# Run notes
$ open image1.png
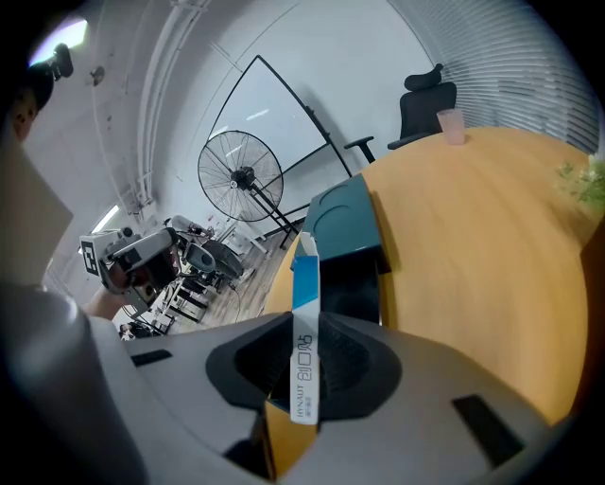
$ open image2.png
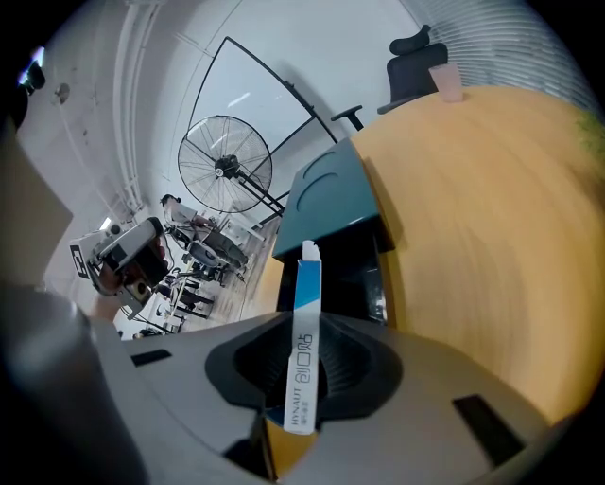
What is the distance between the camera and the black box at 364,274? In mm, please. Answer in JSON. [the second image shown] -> {"answer_mm": 162}
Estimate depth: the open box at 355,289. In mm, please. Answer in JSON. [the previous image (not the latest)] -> {"answer_mm": 192}
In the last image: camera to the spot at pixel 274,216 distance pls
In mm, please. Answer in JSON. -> {"answer_mm": 2550}
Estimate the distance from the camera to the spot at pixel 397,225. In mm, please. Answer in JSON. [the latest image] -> {"answer_mm": 169}
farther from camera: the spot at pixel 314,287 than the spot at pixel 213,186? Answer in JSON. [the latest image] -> {"answer": false}
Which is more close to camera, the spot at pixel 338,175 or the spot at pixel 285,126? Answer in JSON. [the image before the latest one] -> {"answer": "spot at pixel 285,126"}
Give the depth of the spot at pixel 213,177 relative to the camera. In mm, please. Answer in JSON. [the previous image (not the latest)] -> {"answer_mm": 993}
